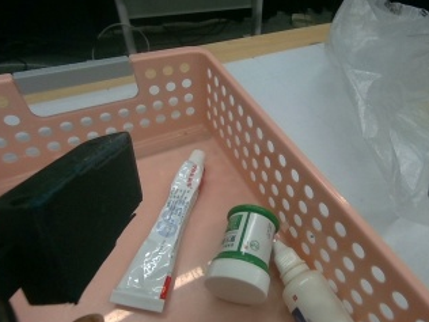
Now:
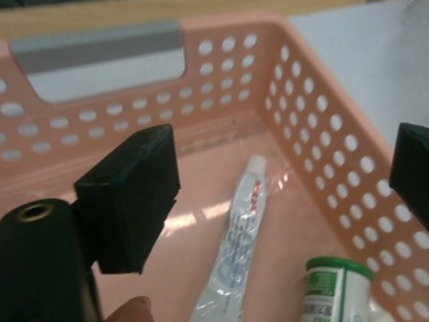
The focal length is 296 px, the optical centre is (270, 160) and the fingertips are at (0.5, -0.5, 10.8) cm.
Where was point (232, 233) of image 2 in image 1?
[171, 201]
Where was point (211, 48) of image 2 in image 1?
[154, 74]
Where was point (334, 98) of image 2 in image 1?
[246, 104]
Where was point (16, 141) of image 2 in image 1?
[14, 146]
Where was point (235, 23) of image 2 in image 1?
[170, 55]
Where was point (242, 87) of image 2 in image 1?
[187, 105]
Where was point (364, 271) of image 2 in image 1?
[265, 212]
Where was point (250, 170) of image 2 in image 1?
[190, 159]
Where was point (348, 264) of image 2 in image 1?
[251, 207]
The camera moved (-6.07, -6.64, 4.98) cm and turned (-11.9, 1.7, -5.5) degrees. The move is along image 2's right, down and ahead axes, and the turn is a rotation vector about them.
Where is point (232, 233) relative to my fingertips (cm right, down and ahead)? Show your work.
In image 1: (171, 201)
Lens distortion: small
Without the rotation = (171, 201) rotated by (11.9, -1.7, 5.5) degrees = (161, 129)
Shift in y = 129 - 233 = -104 px
Pixels from centre = 129 - 160 = -31 px
Depth = (focal length * move down - pixels from centre * move ahead) / shift = (296 * (-6.64) - (-31) * 4.98) / (-104) = (-1965.44 - (-154.38)) / (-104) = -1811.06 / (-104) = 17.4 cm
Right of the camera = (x - centre x) * depth / focal length = (232 - 270) * 17.4 / 296 = -2.2 cm
Down from the camera = (y - centre y) * depth / focal length = (233 - 160) * 17.4 / 296 = 4.3 cm
Offset = (right, down, depth) - fingertips = (-2.2, 4.3, 17.4) - (0.5, -0.5, 10.8) = (-2.7, 4.8, 6.6) cm
Between the fingers? no
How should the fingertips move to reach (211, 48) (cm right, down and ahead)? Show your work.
In image 1: (154, 74)
Lens distortion: small
Without the rotation = (154, 74) rotated by (11.9, -1.7, 5.5) degrees = (145, -12)
Shift in x = 145 - 211 = -66 px
Pixels from centre = 145 - 270 = -125 px
Depth = (focal length * move right - pixels from centre * move ahead) / shift = (296 * (-6.07) - (-125) * 4.98) / (-66) = (-1796.72 - (-622.5)) / (-66) = -1174.22 / (-66) = 17.8 cm
Right of the camera = (x - centre x) * depth / focal length = (211 - 270) * 17.8 / 296 = -3.5 cm
Down from the camera = (y - centre y) * depth / focal length = (48 - 160) * 17.8 / 296 = -6.7 cm
Offset = (right, down, depth) - fingertips = (-3.5, -6.7, 17.8) - (0.5, -0.5, 10.8) = (-4.0, -6.2, 7.0) cm
Between the fingers? no
